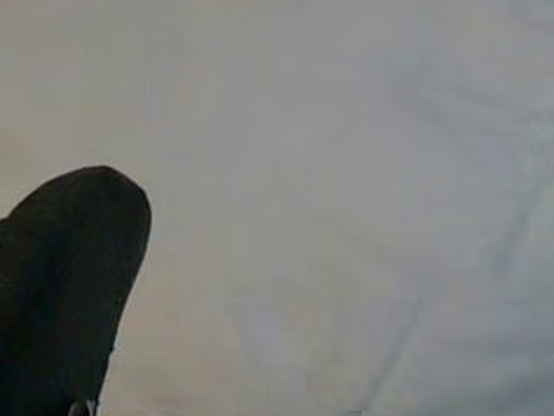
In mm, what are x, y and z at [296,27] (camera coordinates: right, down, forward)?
(13, -124, 484)

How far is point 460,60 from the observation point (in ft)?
1.44

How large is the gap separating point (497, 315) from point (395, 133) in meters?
0.12

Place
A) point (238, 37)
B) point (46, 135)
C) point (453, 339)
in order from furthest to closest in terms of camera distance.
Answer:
1. point (238, 37)
2. point (46, 135)
3. point (453, 339)

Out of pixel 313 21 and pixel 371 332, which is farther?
pixel 313 21

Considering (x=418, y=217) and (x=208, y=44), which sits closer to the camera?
(x=418, y=217)

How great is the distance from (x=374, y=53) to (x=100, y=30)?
0.20 m

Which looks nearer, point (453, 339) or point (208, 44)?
point (453, 339)

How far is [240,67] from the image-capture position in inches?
17.91

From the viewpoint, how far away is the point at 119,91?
0.45m

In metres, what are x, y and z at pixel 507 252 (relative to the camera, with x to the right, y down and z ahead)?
(0.110, 0.021, 0.338)

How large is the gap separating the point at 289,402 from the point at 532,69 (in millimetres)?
251

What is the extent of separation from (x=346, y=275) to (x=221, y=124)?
13.0 cm

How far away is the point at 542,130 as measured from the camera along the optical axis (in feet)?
1.26

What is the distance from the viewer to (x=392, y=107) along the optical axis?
41.3 centimetres

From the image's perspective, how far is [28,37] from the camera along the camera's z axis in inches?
19.99

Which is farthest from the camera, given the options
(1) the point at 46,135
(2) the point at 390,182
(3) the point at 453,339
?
(1) the point at 46,135

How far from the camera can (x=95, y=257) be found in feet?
0.27

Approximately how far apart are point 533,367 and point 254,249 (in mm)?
139

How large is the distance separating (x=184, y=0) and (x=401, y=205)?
0.26 metres

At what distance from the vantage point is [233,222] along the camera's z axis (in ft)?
1.19

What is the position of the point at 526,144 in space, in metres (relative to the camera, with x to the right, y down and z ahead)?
(0.135, -0.034, 0.380)

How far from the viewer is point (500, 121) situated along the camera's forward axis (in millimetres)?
394
